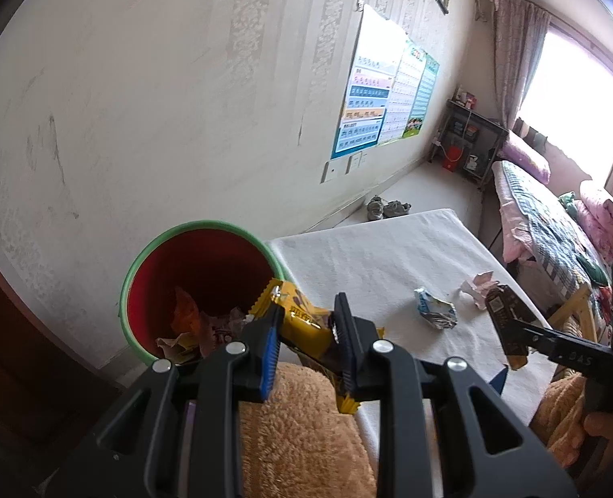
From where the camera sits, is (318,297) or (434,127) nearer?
(318,297)

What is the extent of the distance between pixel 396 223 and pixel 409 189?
1.30 m

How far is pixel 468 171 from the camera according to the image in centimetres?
203.4

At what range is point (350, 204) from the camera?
1.19 meters

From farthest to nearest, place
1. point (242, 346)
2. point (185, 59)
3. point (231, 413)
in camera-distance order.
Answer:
point (185, 59)
point (242, 346)
point (231, 413)

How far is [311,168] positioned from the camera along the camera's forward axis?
2.512ft

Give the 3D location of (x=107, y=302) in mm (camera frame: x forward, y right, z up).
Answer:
(415, -447, -125)

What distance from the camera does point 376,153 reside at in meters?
1.11

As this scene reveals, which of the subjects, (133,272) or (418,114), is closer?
(133,272)

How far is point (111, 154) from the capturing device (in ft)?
0.93

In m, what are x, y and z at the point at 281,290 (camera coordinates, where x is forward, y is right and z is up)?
(0.121, -0.012, -0.020)

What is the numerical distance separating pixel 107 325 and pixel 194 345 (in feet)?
1.05

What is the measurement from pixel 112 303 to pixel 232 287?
31.4 centimetres

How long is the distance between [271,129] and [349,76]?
1.083 feet

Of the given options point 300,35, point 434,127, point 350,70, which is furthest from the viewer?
point 434,127

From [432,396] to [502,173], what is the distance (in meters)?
1.88

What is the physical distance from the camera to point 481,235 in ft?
4.36

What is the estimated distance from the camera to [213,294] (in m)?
0.44

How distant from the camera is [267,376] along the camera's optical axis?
7.1cm

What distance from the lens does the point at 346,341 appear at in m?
0.08

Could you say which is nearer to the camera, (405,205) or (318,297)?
(318,297)

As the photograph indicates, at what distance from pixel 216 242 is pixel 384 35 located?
86.0cm

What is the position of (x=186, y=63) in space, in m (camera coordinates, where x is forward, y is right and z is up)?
(0.286, -0.201, 0.302)
